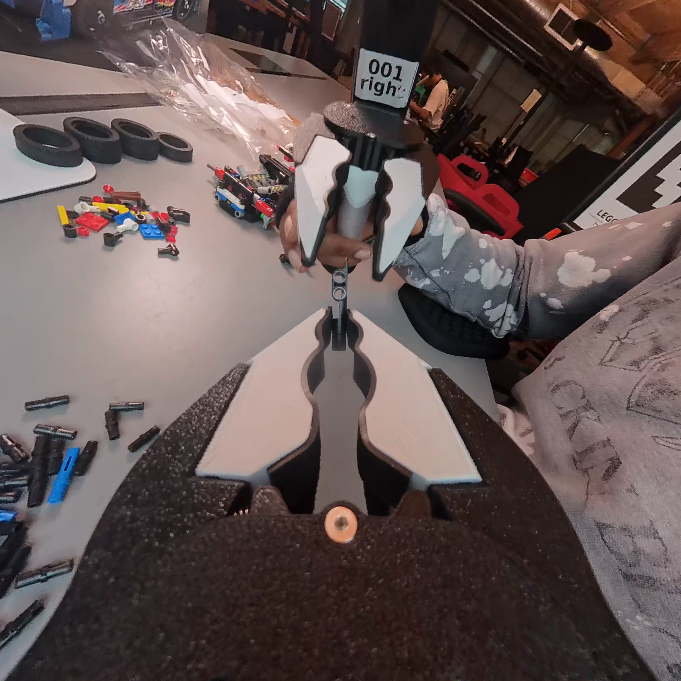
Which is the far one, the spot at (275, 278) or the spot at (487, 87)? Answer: the spot at (487, 87)
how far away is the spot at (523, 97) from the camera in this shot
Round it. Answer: about 475 centimetres
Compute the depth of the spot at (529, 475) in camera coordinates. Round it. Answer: about 6 centimetres
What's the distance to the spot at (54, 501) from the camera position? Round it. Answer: about 13 centimetres
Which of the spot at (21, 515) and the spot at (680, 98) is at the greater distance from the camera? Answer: the spot at (680, 98)
